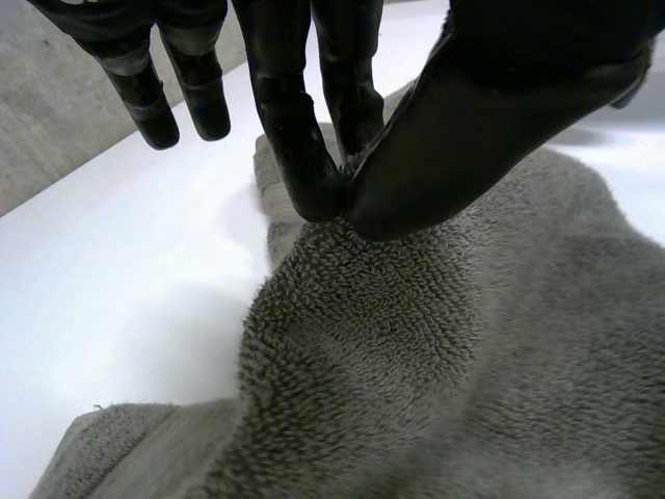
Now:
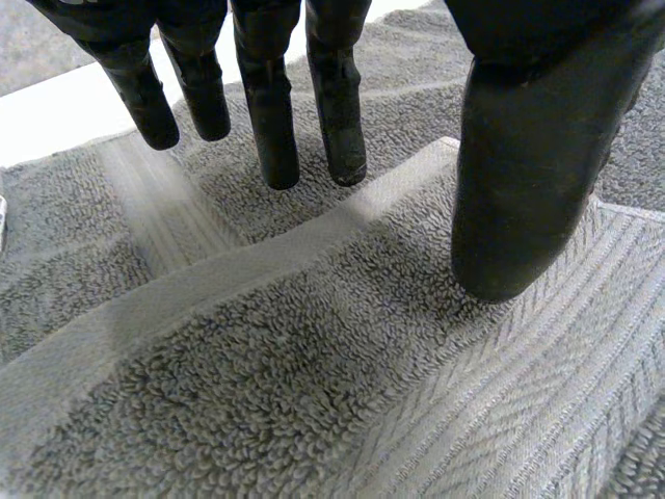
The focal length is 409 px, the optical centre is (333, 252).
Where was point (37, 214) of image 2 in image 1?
out of view
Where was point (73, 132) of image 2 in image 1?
out of view
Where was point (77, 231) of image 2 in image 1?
out of view
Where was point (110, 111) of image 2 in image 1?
out of view
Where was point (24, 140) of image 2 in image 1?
out of view
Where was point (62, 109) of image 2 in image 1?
out of view
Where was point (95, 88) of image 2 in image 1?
out of view
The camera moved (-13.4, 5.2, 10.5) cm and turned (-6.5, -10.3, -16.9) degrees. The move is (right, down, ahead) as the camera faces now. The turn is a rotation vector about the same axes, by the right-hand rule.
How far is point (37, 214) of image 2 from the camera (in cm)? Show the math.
In image 1: out of view, so can't triangulate
Depth by eye ≈ 19.5 cm
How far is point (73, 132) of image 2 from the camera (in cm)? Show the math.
In image 1: out of view, so can't triangulate
Depth by eye ≈ 29.9 cm
